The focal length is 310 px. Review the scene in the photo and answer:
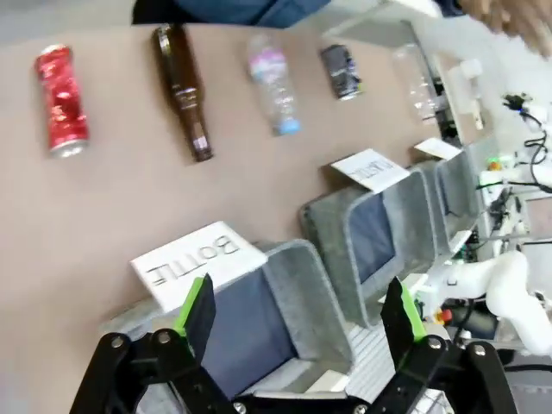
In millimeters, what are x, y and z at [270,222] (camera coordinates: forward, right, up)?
(480, -9, -17)

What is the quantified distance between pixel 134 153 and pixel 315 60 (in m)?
0.408

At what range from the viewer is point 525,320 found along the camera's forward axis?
0.628 metres

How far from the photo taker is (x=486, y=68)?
242.9 cm

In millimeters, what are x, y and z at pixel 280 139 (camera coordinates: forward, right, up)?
(507, 7, 119)

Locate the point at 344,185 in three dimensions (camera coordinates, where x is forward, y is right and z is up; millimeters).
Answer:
(591, 131, 51)

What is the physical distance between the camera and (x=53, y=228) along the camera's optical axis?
0.966 ft

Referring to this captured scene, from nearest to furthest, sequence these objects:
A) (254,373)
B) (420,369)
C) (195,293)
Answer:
(420,369) → (195,293) → (254,373)

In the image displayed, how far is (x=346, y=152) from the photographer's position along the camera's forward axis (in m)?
0.607

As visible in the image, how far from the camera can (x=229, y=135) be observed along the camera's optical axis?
45.0 centimetres

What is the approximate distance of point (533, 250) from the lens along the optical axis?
89.40 inches

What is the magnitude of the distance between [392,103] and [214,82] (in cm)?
50.7

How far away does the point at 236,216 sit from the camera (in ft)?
1.463

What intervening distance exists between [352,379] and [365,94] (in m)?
0.757

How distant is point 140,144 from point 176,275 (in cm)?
17.4

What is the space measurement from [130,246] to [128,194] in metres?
0.063

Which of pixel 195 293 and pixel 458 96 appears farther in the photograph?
pixel 458 96

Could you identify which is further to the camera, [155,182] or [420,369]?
[155,182]

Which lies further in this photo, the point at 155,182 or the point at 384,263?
the point at 384,263

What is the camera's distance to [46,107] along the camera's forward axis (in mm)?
292

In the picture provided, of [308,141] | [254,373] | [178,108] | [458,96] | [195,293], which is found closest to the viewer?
[195,293]

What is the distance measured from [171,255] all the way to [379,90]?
0.632 metres

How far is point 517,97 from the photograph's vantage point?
4.759ft
